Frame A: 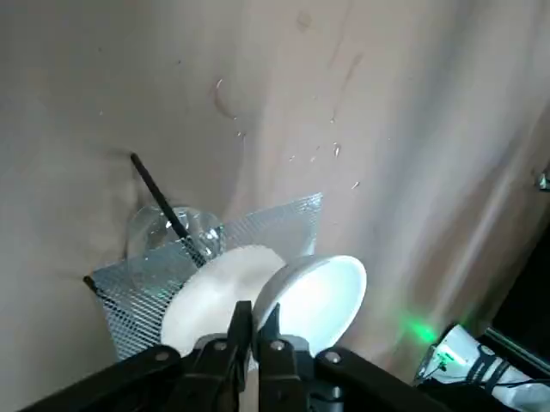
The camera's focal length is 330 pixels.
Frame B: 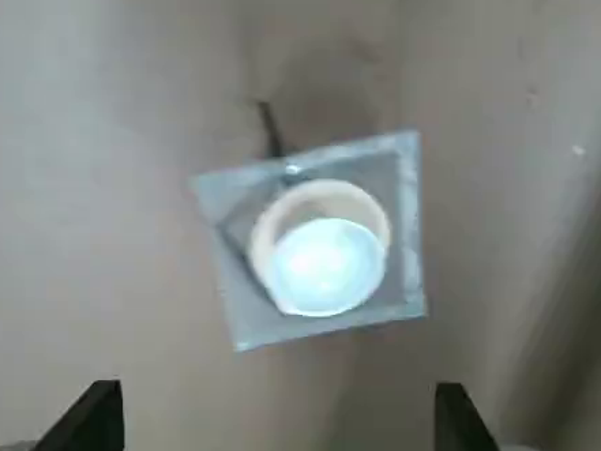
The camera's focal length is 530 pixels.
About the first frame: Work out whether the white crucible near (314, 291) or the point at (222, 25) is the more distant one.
The point at (222, 25).
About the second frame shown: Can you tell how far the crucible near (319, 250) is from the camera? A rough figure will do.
308 mm.
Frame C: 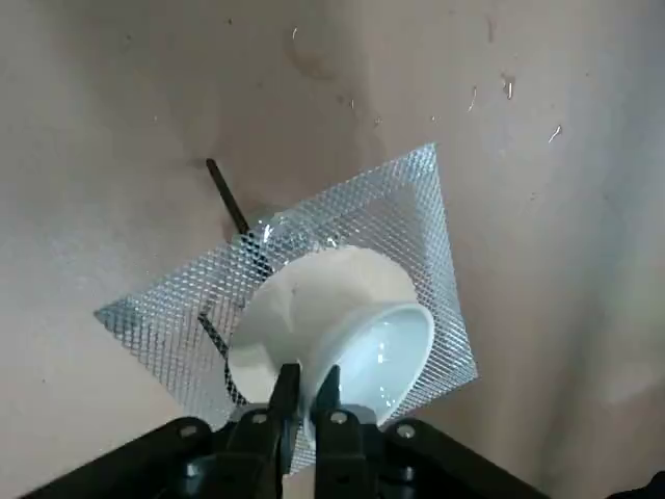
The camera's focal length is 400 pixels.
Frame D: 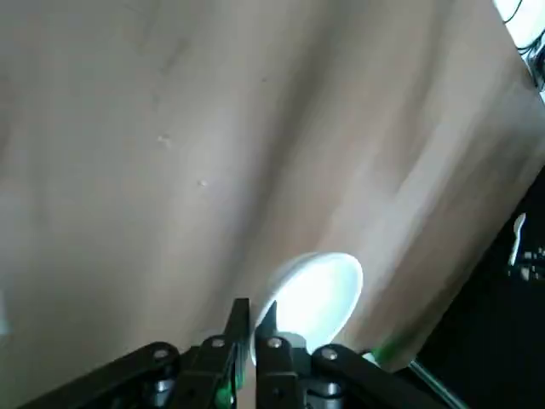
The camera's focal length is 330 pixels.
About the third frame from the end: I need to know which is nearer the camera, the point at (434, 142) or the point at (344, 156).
The point at (344, 156).
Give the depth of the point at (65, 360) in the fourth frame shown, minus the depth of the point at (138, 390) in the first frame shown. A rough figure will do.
327 mm.
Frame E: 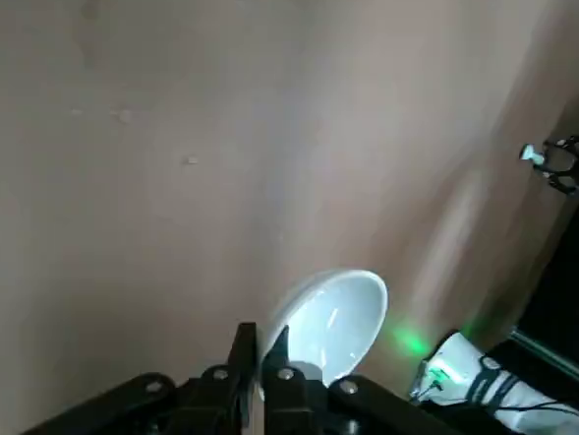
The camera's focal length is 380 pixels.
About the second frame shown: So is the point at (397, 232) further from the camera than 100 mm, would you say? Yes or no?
Yes.
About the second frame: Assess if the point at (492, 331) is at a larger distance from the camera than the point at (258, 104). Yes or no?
Yes.
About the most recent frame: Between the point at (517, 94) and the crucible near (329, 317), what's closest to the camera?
The crucible near (329, 317).
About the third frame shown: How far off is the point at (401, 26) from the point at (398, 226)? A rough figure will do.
169 mm.
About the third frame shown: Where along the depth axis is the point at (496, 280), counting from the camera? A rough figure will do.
385 mm.
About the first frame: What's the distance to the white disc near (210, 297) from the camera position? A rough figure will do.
171 mm.
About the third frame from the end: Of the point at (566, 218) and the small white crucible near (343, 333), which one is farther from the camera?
The point at (566, 218).
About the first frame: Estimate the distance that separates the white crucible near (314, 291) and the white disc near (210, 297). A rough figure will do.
53 mm.
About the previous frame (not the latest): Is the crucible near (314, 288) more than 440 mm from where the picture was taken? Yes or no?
No.
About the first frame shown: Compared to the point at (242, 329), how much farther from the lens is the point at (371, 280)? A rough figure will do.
466 mm.
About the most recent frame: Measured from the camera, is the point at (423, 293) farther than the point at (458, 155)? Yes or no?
Yes.
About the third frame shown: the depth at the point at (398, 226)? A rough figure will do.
154 mm.
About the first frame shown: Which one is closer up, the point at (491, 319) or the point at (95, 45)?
The point at (95, 45).
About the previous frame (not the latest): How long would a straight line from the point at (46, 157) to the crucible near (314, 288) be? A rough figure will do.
277 mm.
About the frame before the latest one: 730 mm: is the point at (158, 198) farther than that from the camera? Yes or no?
No.
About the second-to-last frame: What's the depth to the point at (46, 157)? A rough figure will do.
303 mm.
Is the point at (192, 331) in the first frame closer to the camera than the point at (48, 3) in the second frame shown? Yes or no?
Yes.
